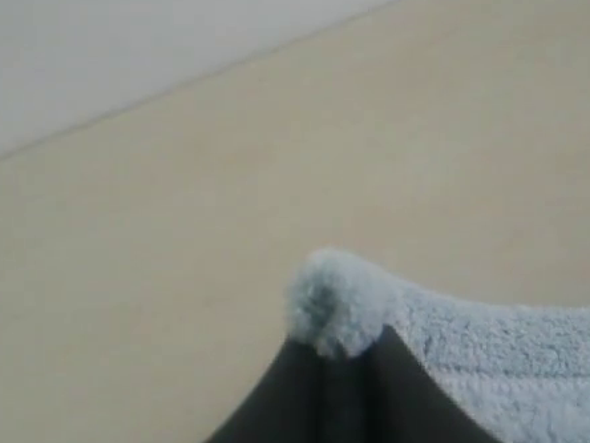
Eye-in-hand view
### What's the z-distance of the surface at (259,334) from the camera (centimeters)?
36.9 centimetres.

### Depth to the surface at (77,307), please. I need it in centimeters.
43.0 centimetres.

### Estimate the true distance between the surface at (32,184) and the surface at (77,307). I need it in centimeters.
13.9 centimetres.

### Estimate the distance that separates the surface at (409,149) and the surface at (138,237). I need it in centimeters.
19.0 centimetres.

